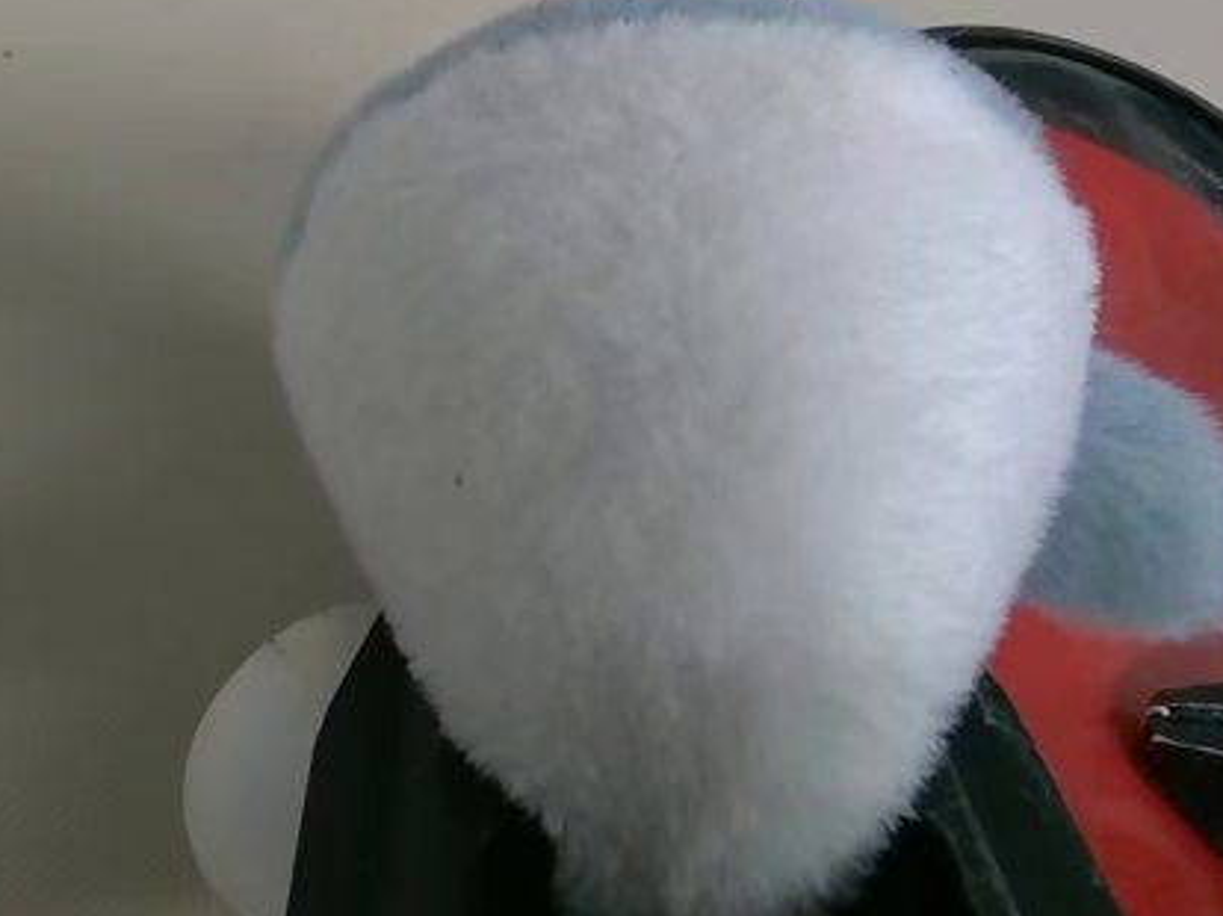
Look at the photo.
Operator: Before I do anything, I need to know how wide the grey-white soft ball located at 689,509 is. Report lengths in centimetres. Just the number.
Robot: 4.5
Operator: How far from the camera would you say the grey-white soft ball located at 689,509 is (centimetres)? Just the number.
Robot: 5.7
